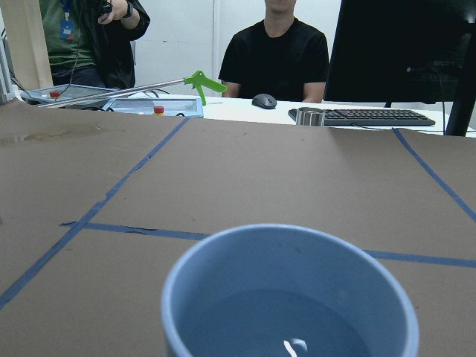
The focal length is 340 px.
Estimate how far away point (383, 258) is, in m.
0.300
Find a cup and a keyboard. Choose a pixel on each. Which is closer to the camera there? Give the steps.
Cup: at (286, 294), depth ≈ 15.2 cm
Keyboard: at (364, 116), depth ≈ 109.7 cm
Comparison: 15.2 < 109.7
Answer: cup
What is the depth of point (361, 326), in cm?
12.9
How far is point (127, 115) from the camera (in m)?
0.681
